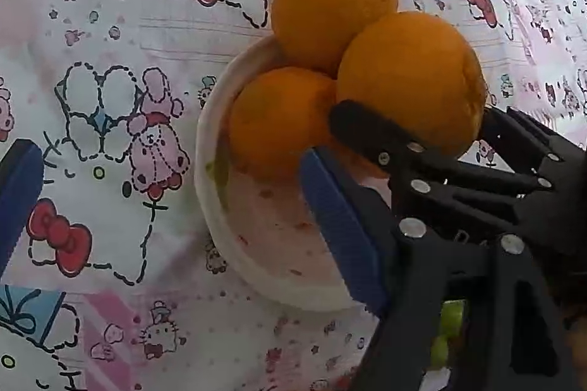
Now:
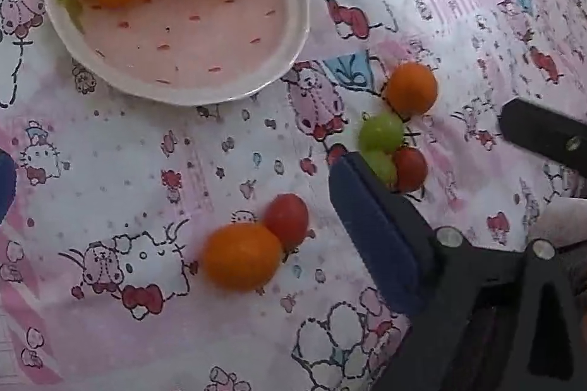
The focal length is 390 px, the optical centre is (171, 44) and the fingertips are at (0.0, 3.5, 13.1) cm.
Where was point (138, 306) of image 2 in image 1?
out of view
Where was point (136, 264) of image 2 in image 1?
out of view
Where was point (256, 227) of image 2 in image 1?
out of view
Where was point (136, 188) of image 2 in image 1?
[243, 364]
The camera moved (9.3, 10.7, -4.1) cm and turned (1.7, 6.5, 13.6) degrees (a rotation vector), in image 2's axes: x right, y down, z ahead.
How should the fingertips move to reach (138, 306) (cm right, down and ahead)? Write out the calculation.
Same point in image 1: out of view, so can't triangulate
Depth ≈ 18.6 cm
Right of the camera ≈ -1.9 cm
Down from the camera ≈ 15.1 cm
Offset = (right, down, depth) - fingertips = (-1.9, 15.1, 18.6) - (0.0, 3.5, 13.1) = (-1.9, 11.6, 5.5) cm
Is that point where the fingertips would close? no
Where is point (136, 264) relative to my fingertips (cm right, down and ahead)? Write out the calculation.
Same point in image 1: out of view, so can't triangulate
Depth ≈ 19.9 cm
Right of the camera ≈ -2.0 cm
Down from the camera ≈ 12.7 cm
Offset = (right, down, depth) - fingertips = (-2.0, 12.7, 19.9) - (0.0, 3.5, 13.1) = (-2.0, 9.2, 6.8) cm
Is that point where the fingertips would close? no
